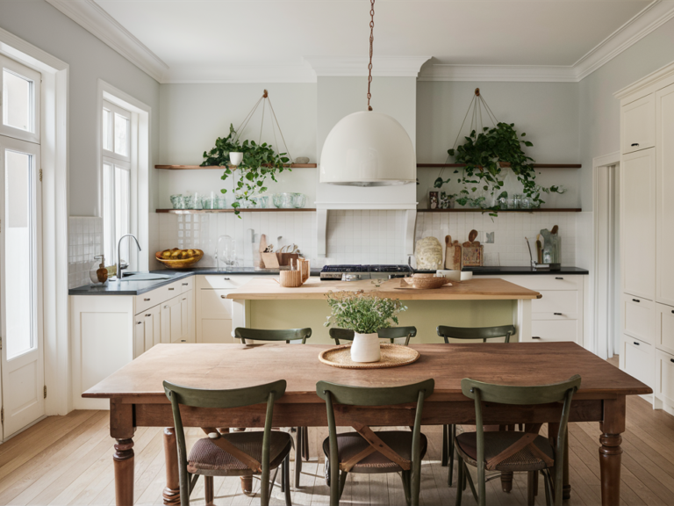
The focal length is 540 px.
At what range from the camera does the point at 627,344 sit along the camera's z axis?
13.8ft

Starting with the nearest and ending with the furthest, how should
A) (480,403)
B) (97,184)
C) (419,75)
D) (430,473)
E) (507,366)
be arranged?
(480,403) < (507,366) < (430,473) < (97,184) < (419,75)

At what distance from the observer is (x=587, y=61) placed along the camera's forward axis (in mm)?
5412

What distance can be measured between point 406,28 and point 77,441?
13.2 ft

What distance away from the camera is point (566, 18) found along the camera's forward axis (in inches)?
173

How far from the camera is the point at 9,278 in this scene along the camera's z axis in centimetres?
372

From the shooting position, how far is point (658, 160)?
3.66 meters

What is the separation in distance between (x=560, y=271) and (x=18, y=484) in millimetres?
4796

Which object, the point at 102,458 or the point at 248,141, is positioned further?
the point at 248,141

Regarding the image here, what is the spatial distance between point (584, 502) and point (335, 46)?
426 cm

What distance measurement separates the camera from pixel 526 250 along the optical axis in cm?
595

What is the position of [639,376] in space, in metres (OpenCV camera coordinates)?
(2.31, 0.94, 4.01)

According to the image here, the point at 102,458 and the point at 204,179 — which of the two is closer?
the point at 102,458

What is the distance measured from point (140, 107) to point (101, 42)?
2.89 feet

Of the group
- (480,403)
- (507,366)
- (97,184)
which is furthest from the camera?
(97,184)

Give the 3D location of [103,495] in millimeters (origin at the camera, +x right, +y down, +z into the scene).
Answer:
(-1196, 1241, 2861)

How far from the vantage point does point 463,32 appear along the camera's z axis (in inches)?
186

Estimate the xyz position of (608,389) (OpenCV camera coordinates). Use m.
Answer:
(1.09, 0.55, 2.10)

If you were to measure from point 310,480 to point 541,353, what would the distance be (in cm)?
142

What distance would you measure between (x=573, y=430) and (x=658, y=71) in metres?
2.52

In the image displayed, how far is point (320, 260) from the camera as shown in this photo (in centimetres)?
605

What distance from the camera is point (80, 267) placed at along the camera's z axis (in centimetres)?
437
